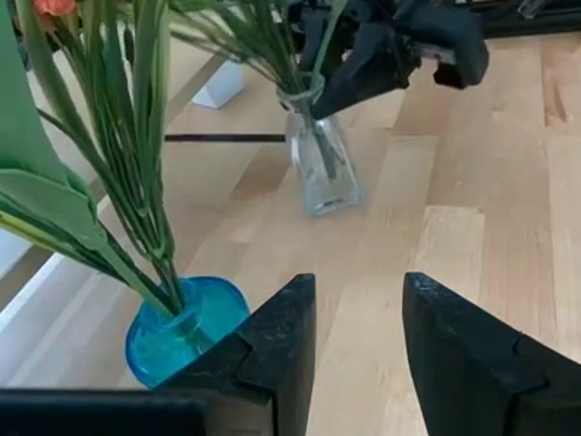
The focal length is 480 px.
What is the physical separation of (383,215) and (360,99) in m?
0.100

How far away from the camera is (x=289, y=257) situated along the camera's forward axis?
39.3cm

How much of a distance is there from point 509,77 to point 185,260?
39.3 centimetres

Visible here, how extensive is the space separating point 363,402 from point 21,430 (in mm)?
278

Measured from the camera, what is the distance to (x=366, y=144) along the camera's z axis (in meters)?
0.483

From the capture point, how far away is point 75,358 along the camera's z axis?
1.214 ft

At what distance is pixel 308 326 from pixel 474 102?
1.539 ft

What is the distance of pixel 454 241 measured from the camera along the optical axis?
36.2cm

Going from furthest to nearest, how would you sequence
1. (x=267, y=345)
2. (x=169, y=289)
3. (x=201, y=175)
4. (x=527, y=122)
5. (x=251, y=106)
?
(x=251, y=106)
(x=201, y=175)
(x=527, y=122)
(x=169, y=289)
(x=267, y=345)

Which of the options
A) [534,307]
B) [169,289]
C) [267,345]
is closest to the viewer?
[267,345]

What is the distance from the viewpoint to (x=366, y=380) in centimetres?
29.9

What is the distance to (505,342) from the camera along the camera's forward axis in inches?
2.75

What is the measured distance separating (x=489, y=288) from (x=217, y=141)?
1.150 ft

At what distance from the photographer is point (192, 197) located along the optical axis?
49.0 centimetres

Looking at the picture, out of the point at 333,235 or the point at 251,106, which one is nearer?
the point at 333,235

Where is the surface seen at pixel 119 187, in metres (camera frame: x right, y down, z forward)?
(-0.075, -0.013, 0.209)

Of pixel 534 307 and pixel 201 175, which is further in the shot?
pixel 201 175

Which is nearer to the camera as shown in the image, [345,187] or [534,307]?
[534,307]

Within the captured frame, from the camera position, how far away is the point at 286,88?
34.5cm

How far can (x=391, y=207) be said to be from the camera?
1.336 feet

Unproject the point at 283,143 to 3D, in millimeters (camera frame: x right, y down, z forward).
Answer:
(-7, -82, 521)

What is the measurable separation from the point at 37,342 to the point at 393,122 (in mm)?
392

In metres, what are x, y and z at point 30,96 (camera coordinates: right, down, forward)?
(-0.064, -0.030, 0.117)
